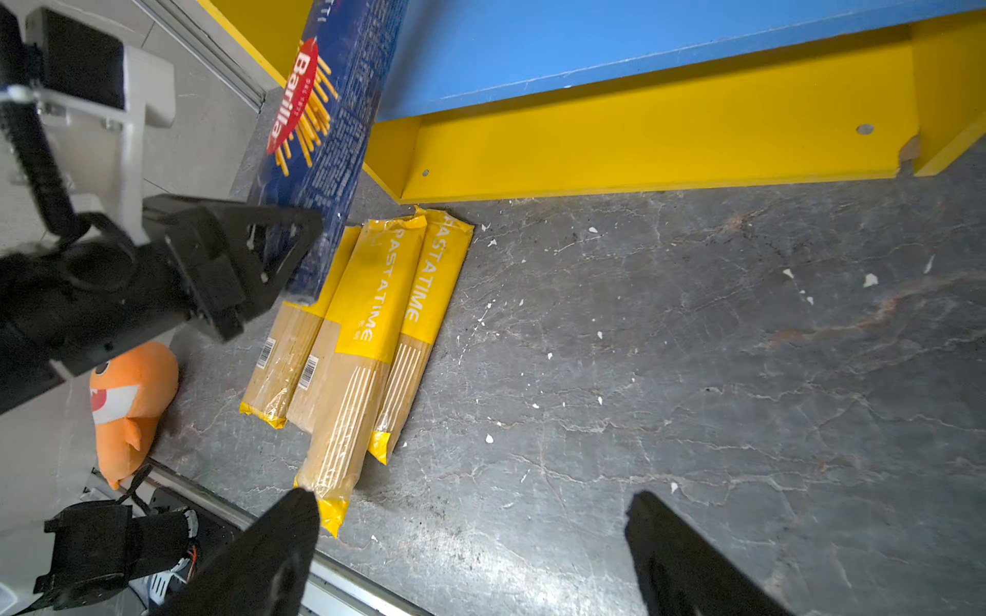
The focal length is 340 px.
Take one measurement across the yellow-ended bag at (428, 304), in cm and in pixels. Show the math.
Actual size ≈ 24.6 cm
Edge pixels: (395, 443), (450, 216)
Apparent size = √((450 - 395)² + (443 - 216)²) = 234 px
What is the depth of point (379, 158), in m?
0.429
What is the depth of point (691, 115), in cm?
34.0
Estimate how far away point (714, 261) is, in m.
0.304
